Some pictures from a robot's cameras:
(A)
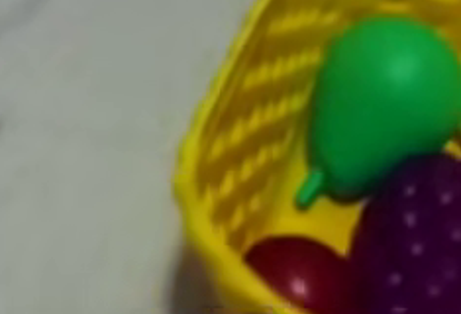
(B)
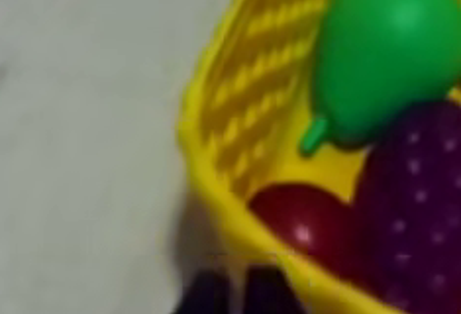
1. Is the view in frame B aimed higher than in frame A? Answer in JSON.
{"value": "no"}
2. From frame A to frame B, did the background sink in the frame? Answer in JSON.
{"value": "no"}
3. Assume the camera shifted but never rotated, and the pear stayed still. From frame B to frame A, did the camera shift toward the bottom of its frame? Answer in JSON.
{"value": "no"}
